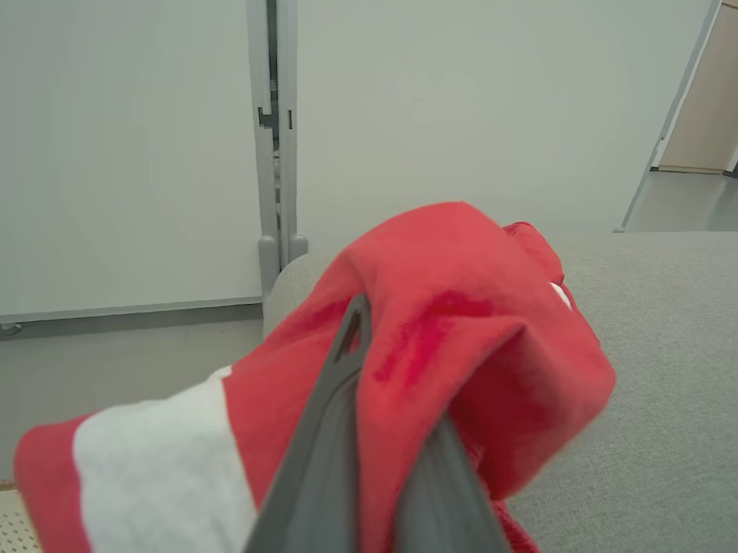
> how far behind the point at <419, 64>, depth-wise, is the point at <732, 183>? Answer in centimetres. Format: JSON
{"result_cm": 228.1}
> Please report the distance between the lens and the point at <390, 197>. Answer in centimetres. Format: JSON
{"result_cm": 87.1}
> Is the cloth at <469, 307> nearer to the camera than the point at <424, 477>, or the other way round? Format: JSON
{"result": "point at <424, 477>"}
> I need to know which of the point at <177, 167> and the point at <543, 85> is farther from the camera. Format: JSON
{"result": "point at <543, 85>"}
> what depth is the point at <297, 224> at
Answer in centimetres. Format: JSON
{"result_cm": 84.2}
